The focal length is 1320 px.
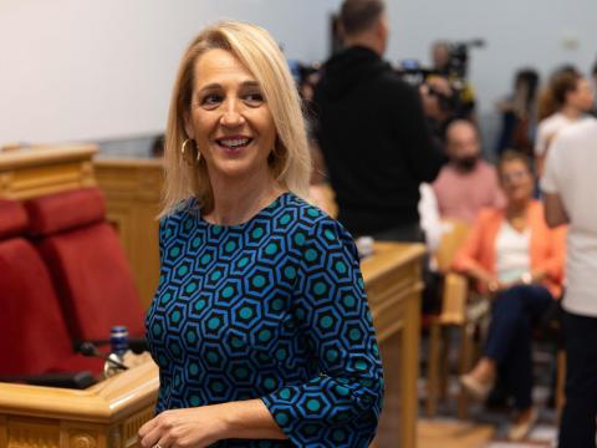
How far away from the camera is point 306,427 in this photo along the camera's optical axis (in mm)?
2008

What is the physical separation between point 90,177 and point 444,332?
6.90ft

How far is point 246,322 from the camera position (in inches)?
78.2

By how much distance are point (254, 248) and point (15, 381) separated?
2.16 m

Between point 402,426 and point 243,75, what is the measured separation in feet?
11.1

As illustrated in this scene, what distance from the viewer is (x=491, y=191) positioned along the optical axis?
311 inches

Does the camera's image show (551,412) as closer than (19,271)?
No

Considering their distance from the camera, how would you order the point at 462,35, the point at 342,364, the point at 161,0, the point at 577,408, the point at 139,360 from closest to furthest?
the point at 342,364 < the point at 139,360 < the point at 577,408 < the point at 161,0 < the point at 462,35

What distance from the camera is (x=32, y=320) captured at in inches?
184

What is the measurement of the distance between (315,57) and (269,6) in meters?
1.13

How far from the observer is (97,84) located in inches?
298

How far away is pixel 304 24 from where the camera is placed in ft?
34.5

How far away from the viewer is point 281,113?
2.06m

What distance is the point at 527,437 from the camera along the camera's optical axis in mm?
6075

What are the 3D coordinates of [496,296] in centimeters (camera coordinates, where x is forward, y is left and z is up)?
(646, -97, -36)

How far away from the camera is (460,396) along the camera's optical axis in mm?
6342

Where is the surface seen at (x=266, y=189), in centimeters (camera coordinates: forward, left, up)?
(211, 5, 5)

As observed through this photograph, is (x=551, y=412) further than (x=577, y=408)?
Yes

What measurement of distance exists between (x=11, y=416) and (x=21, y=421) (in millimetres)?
27

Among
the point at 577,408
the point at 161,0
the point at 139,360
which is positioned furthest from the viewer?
the point at 161,0

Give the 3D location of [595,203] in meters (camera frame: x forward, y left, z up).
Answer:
(4.27, -0.96, 0.07)

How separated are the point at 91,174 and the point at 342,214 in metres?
1.08

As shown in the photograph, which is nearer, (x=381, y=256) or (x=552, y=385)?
(x=381, y=256)
